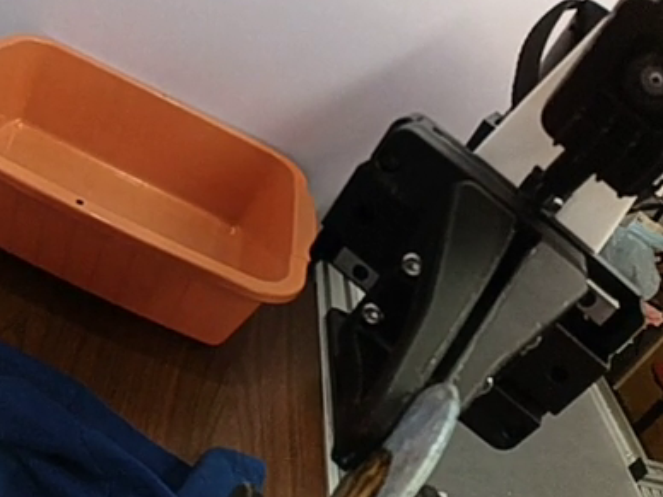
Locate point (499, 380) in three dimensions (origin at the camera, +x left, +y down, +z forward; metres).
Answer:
(-0.053, 0.042, 0.175)

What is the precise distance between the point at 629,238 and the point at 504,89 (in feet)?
1.110

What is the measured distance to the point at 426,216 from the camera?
6.50 inches

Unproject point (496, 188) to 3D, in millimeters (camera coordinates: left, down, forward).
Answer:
(-47, -17, 158)

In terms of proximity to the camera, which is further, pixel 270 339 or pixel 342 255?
pixel 270 339

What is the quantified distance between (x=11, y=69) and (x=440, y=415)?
0.619m

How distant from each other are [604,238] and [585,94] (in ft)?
0.196

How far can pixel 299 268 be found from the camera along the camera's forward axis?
1.604 feet

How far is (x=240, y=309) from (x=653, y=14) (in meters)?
0.404

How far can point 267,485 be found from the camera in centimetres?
42.0

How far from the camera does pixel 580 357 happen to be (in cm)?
16.7

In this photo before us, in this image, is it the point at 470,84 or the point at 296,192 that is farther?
the point at 470,84

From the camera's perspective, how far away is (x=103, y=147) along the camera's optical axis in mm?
630

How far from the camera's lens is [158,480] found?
0.298 m

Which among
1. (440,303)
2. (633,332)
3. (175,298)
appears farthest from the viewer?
(175,298)

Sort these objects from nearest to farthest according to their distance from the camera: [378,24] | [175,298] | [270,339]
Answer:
1. [175,298]
2. [270,339]
3. [378,24]

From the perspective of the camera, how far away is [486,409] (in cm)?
17.7

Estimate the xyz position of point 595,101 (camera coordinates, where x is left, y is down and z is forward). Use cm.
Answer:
(-6.5, -3.5, 12.8)

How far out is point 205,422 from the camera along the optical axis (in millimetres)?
441

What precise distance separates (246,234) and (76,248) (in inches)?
10.25

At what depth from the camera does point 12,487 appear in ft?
0.985

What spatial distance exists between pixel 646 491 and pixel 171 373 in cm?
67.3

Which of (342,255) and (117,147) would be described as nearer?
(342,255)
